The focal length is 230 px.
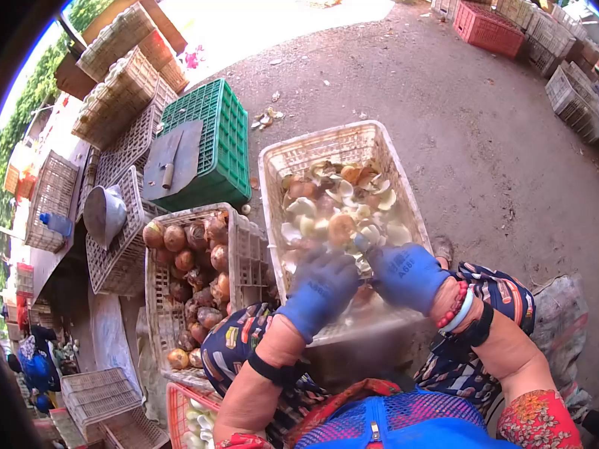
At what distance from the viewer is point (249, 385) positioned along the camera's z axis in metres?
0.256

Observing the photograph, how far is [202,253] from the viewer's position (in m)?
0.672

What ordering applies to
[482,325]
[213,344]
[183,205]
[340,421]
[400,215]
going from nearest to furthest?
[482,325], [340,421], [213,344], [400,215], [183,205]

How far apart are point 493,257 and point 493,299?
550mm

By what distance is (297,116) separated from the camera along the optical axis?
0.994m

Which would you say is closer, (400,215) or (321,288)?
(321,288)

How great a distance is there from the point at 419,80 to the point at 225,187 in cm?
111.0

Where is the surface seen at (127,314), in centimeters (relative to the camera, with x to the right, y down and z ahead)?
(-100.0, 47.4, 96.5)

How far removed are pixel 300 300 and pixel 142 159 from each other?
966 millimetres

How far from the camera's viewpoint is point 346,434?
19.5cm

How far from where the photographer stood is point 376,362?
0.630 m

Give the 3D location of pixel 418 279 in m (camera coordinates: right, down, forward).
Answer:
(0.155, 0.071, 0.266)

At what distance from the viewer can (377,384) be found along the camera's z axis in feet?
1.081

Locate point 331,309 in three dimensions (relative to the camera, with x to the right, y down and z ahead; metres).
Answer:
(0.041, 0.115, 0.295)

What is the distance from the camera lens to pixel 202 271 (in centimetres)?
68.3

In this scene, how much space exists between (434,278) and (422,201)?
23.91 inches

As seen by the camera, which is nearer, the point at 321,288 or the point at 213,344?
the point at 321,288

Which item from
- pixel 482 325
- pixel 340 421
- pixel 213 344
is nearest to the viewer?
pixel 482 325

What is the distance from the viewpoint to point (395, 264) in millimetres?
283

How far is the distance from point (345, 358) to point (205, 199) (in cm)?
75.2

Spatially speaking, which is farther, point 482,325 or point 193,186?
point 193,186

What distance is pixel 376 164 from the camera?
0.713 meters

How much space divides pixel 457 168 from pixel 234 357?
986mm
